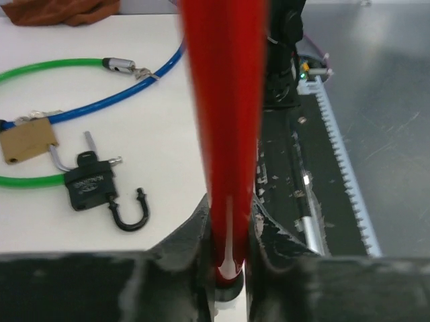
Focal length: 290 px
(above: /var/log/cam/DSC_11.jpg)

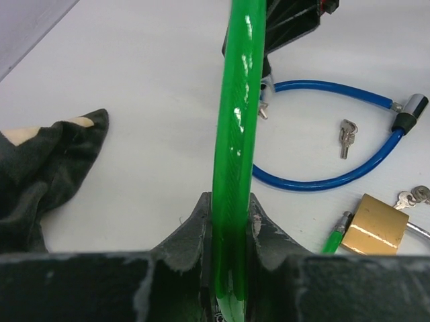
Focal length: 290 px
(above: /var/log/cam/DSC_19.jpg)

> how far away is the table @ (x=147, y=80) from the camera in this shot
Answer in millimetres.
467
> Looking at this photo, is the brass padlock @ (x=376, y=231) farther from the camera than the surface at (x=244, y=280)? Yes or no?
yes
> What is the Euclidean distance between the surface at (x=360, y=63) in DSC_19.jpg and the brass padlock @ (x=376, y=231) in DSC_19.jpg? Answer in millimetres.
270
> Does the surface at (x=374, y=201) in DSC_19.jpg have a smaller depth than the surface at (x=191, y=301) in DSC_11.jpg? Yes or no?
no
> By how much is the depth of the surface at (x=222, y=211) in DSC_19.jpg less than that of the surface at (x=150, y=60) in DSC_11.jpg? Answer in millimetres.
444
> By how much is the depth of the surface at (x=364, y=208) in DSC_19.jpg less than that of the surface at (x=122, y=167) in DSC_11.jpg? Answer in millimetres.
99
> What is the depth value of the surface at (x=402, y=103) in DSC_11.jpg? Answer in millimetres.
449
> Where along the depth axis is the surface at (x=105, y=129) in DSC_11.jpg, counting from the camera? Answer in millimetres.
443
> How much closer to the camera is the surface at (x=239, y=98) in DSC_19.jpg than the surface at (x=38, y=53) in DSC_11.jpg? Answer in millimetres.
473
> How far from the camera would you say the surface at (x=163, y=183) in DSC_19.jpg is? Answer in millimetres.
369
